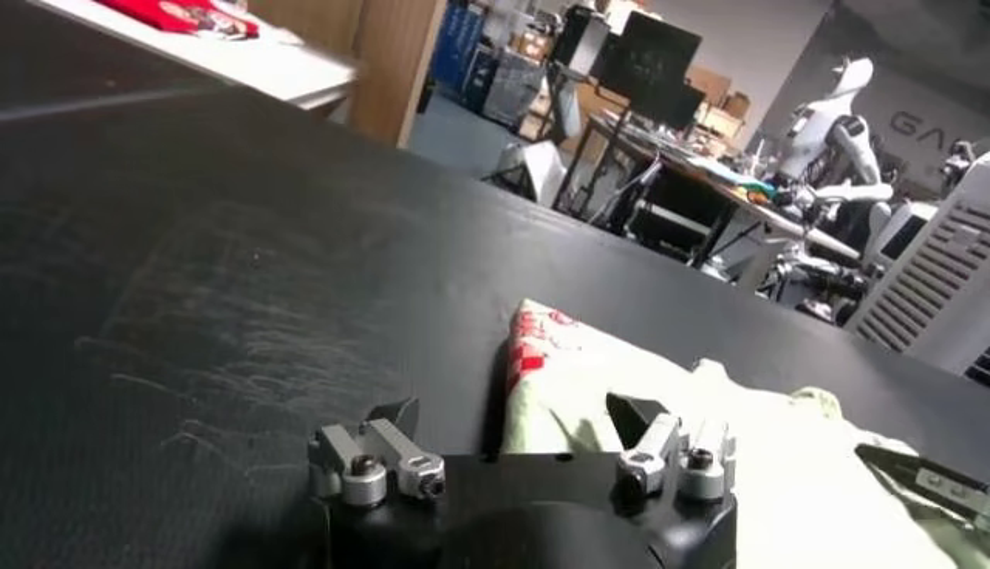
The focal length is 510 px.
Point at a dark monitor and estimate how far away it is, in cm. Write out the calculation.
Pixel: (655, 50)
Edges: (616, 46), (682, 79)
Size in pixels = √((682 - 616)² + (79 - 46)²) = 74 px
Physical size ≈ 31.5 cm
Depth = focal length · physical size / size in pixels = 510 · 31.5 / 74 = 217.1 cm
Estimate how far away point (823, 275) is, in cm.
161.9
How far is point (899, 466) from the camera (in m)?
0.274
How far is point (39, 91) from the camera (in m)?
0.362
